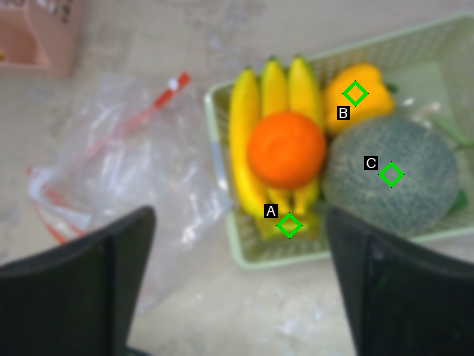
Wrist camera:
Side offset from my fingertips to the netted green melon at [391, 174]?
12.3cm right.
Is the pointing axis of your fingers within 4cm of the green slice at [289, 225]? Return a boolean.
False
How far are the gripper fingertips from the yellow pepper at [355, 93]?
23.2cm.
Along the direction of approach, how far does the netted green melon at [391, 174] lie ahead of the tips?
7.0cm.
